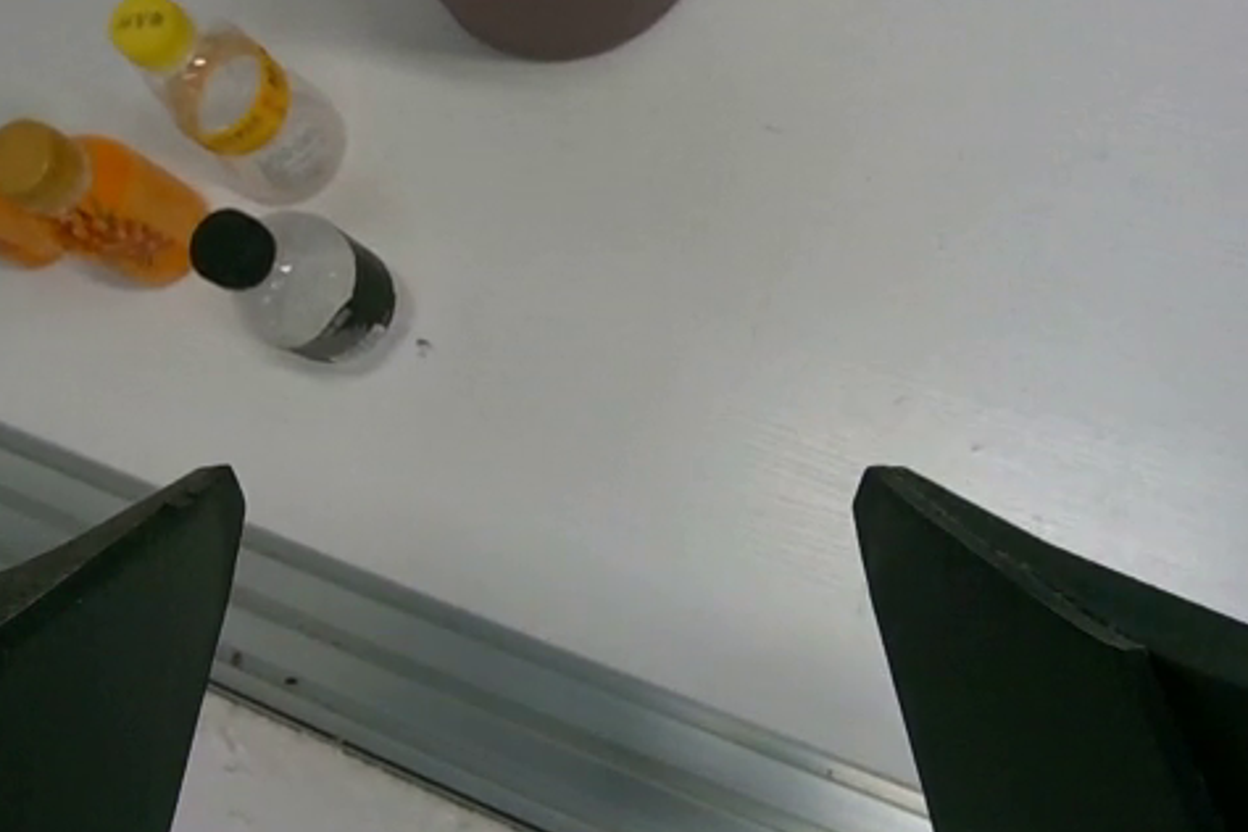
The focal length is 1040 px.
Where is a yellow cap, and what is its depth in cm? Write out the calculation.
Position in the image: (151, 27)
Opposite edges: (122, 1), (180, 59)
Apparent size = sqrt((180 - 122)^2 + (59 - 1)^2) = 82 px
True size ≈ 3.5 cm
Depth = focal length * true size / apparent size = 1040 * 3.5 / 82 = 44.4 cm
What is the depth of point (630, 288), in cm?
51.1
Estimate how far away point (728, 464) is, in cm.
48.1
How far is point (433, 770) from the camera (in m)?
0.481
